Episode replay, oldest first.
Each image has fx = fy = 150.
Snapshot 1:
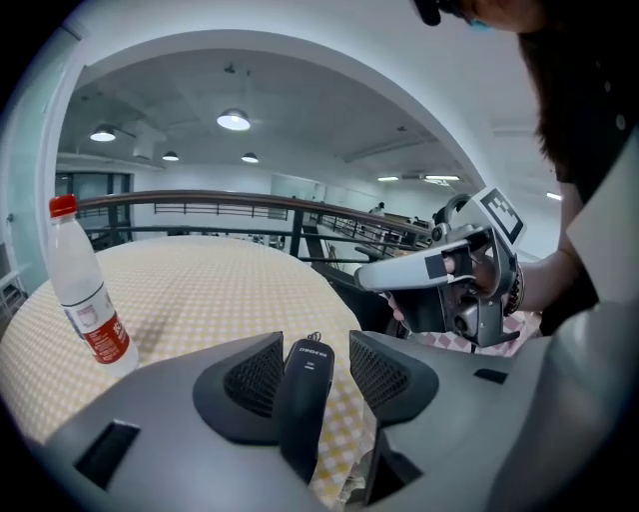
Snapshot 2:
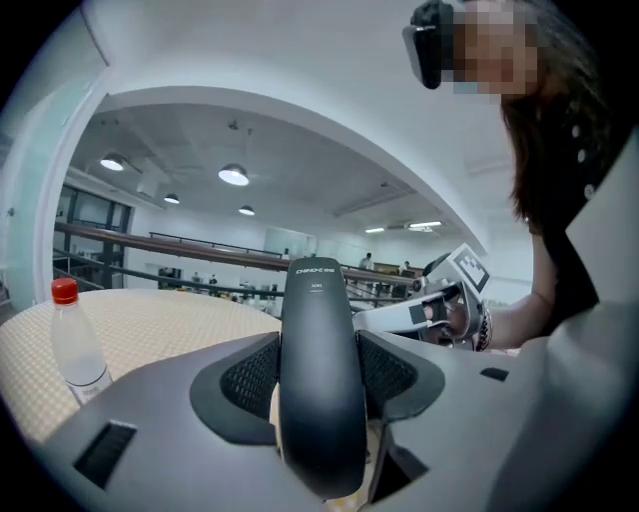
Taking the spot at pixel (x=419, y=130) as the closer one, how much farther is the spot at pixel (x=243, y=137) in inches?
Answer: 46 inches
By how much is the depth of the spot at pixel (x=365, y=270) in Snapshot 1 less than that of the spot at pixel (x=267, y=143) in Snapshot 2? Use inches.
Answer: 104 inches
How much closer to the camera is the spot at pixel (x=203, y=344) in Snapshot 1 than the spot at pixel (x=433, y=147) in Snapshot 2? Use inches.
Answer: 53 inches
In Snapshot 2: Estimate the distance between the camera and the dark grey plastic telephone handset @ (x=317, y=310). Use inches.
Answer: 4 inches
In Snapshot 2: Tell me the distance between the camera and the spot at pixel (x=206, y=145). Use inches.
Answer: 106 inches
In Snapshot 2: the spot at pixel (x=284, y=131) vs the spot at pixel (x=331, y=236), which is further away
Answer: the spot at pixel (x=331, y=236)
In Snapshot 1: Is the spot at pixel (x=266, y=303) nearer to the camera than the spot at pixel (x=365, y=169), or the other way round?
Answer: the spot at pixel (x=266, y=303)
